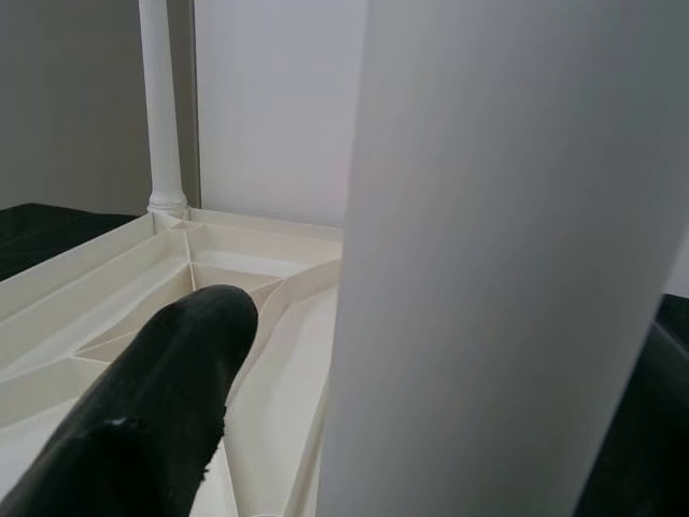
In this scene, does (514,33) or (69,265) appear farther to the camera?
(69,265)

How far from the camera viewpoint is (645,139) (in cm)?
4.6

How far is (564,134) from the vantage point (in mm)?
45

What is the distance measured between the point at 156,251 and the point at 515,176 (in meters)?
0.520

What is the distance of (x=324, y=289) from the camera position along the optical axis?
0.461 m

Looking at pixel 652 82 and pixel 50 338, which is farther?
pixel 50 338

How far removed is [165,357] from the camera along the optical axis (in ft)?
0.220

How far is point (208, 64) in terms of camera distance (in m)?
0.589

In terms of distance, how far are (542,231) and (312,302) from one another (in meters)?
0.391

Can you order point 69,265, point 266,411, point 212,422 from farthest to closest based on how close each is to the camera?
point 69,265 → point 266,411 → point 212,422

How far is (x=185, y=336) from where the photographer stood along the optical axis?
0.072 m

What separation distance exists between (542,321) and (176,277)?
1.389 feet

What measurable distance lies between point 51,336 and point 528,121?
0.405m

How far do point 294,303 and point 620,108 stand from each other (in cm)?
39.5

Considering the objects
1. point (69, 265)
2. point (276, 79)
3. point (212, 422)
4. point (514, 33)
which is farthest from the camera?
point (276, 79)

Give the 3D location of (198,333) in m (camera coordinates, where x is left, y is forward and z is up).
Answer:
(0.025, 0.075, -0.014)

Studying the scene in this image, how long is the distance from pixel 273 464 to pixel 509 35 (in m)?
0.245

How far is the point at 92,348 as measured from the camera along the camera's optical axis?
31.2 centimetres

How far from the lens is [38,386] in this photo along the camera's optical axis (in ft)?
0.951

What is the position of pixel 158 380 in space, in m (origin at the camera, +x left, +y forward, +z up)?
(0.027, 0.063, -0.019)

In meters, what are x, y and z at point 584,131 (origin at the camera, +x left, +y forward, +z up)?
(-0.025, 0.045, 0.013)

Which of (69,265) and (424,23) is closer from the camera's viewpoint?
(424,23)

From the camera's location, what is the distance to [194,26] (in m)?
0.578
